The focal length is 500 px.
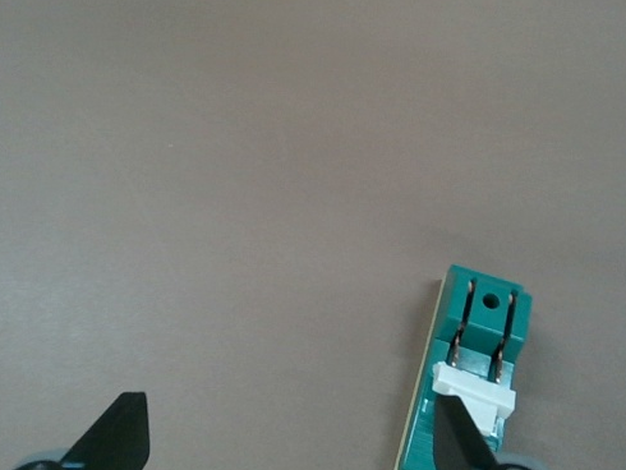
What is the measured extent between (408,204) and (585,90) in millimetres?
196

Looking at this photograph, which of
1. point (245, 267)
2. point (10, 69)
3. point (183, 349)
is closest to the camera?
point (183, 349)

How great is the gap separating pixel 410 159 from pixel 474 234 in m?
0.07

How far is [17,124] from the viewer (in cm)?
38.1

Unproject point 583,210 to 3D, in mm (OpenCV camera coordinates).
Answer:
(189, -17, 340)

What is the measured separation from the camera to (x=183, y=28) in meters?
0.44

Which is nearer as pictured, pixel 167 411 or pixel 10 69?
pixel 167 411

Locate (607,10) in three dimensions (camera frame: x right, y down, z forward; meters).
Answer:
(0.275, -0.210, 0.455)

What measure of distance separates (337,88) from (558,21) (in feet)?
0.74

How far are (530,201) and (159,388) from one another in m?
0.27

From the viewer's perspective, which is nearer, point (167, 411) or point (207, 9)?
point (167, 411)

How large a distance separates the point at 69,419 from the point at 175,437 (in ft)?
0.20

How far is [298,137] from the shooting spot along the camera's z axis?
1.227ft

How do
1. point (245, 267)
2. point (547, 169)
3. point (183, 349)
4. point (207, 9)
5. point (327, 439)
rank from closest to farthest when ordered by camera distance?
point (327, 439) → point (183, 349) → point (245, 267) → point (547, 169) → point (207, 9)

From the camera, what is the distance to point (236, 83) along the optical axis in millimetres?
404

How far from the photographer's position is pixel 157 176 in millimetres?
355

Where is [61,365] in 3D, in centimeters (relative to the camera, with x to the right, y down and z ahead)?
(-14.4, 7.5, 28.4)

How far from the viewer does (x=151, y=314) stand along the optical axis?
0.30 metres

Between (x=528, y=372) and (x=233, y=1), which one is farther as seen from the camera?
(x=233, y=1)

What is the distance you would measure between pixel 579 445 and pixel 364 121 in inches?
10.08

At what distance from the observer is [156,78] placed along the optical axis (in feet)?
1.33

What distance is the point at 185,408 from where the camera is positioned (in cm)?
27.2

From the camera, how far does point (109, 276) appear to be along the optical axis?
0.31m
